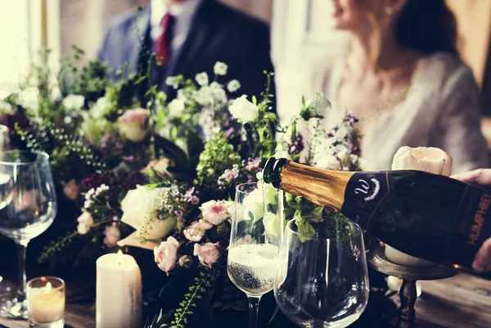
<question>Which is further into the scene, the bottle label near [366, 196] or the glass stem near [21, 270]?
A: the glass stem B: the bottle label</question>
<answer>A: the glass stem</answer>
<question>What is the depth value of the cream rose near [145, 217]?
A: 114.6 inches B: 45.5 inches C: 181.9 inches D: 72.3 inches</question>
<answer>B: 45.5 inches</answer>
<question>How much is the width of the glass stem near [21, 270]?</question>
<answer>0.3 inches.</answer>
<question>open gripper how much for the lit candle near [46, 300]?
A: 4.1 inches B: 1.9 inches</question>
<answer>B: 1.9 inches</answer>
